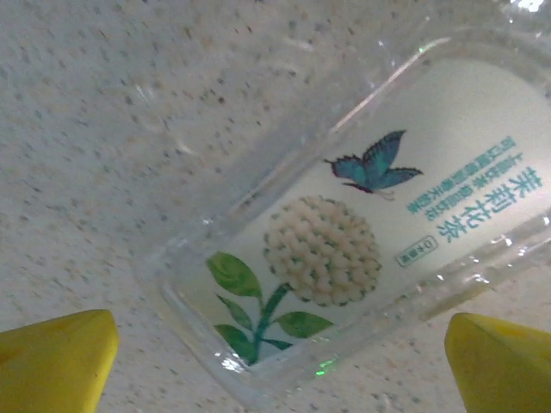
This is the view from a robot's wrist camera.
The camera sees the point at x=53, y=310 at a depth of 0.164 metres.
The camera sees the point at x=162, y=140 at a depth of 0.131 metres.
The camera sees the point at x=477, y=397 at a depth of 0.080 metres.
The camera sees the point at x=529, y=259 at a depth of 0.111 metres.
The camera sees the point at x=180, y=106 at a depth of 0.127 metres.
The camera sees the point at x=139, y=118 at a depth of 0.131 metres.
